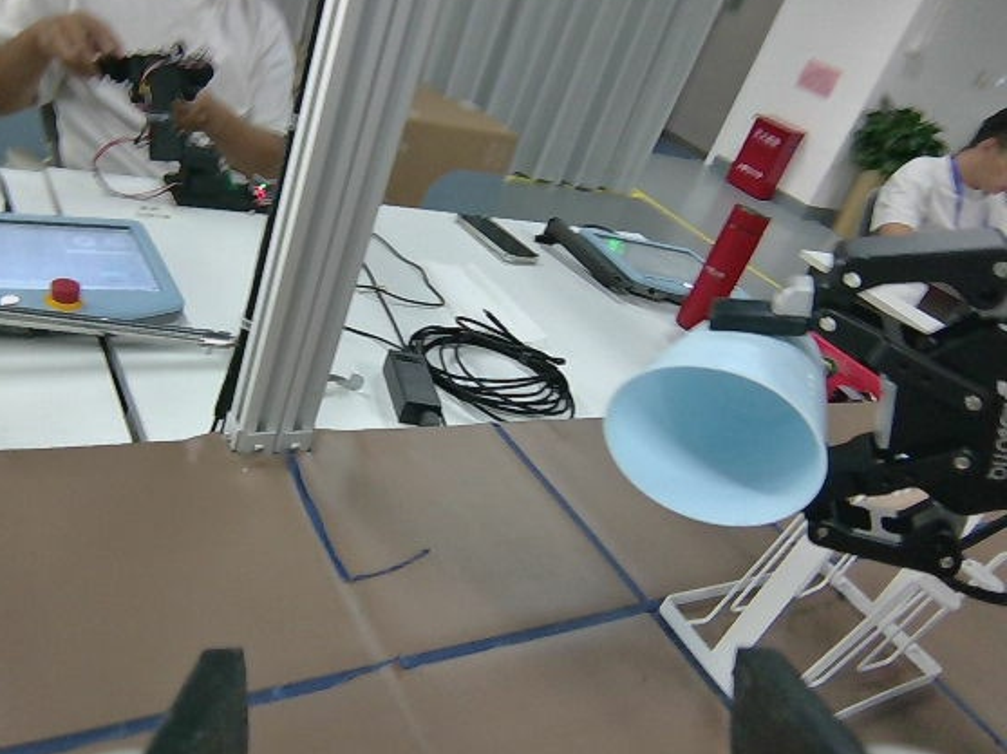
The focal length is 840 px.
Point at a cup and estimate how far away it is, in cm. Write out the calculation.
Location: (715, 431)
Edge pixels: (607, 408), (822, 439)
Span in pixels = sqrt((822 - 607)**2 + (439 - 408)**2) = 217 px
True span ~ 9.3 cm
Distance from the camera = focal length * true span / span in pixels = 840 * 9.3 / 217 = 36.0 cm
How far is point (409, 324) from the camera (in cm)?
111.8
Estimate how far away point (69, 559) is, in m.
0.53
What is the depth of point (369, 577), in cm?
60.2
